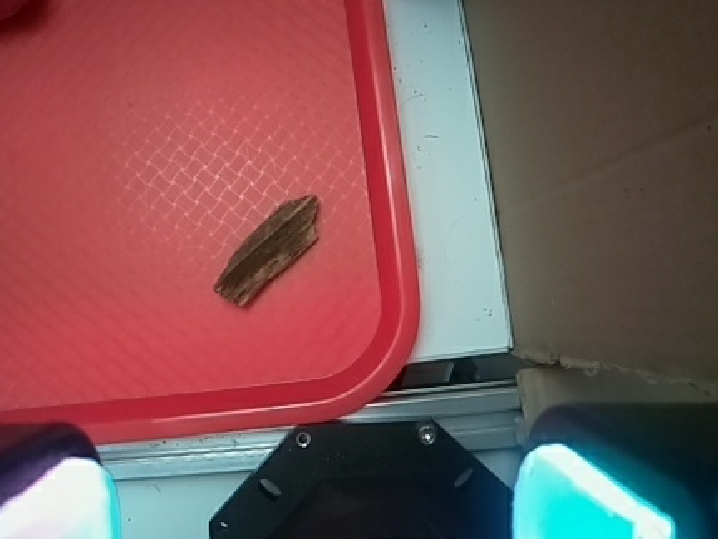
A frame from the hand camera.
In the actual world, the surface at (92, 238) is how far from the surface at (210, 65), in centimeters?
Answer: 11.5 cm
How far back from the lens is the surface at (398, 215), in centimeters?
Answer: 29.0 cm
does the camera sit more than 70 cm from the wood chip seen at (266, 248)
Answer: nope
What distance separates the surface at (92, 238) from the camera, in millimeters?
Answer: 281 mm
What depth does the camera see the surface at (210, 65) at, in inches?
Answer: 11.6 in
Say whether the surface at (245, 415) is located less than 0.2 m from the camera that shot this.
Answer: nope
